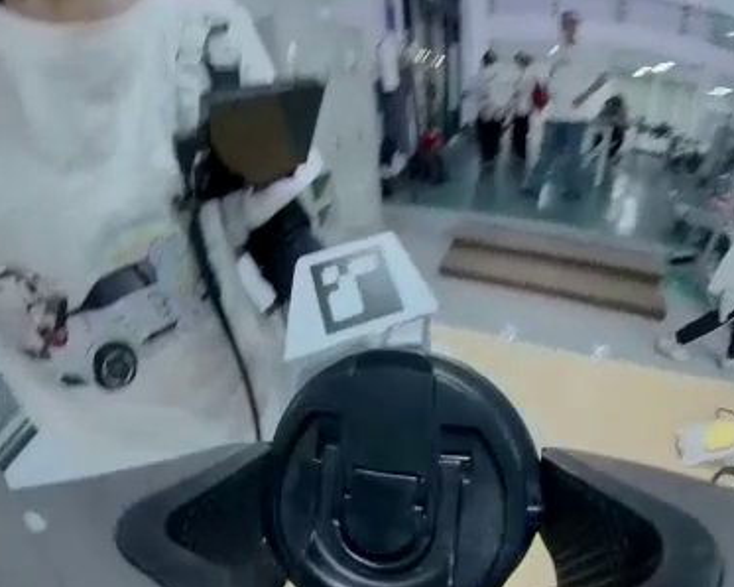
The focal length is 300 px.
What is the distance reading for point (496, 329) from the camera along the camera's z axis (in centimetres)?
173.6

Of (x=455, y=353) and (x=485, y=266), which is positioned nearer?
(x=455, y=353)

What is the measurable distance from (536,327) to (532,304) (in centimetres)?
22.5

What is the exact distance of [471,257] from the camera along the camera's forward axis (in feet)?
7.35

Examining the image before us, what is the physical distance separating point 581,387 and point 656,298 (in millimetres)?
1809

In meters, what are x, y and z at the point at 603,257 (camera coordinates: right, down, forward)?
(1.787, -0.297, 1.841)

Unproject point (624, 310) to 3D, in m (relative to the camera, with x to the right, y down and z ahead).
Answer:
(1.741, 0.102, 1.575)

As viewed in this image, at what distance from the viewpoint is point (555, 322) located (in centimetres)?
166.9

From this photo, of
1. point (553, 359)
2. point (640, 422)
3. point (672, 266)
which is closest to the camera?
point (640, 422)

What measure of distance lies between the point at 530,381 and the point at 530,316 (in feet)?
4.46

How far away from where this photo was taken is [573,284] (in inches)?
70.38

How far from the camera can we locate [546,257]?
2.02m

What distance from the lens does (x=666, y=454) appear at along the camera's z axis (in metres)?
0.37

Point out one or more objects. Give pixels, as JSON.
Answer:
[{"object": "lid", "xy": [404, 499]}, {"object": "white T-shirt", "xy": [67, 166]}]

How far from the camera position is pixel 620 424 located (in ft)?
1.48

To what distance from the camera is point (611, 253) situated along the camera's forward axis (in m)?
1.86

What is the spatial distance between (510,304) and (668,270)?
1.41 meters

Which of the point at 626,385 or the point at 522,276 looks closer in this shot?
the point at 626,385
